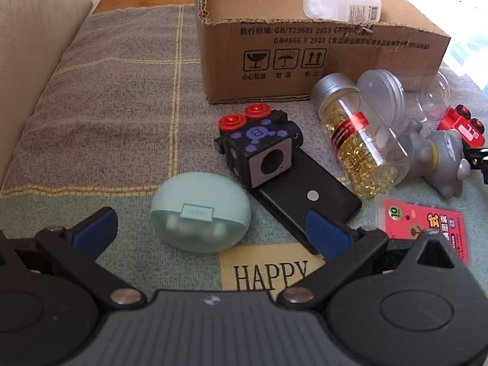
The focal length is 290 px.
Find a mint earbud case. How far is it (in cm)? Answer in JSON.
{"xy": [201, 216], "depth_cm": 15.8}
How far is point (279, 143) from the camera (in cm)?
17.3
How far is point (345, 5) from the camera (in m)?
0.285
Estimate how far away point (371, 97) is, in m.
0.215
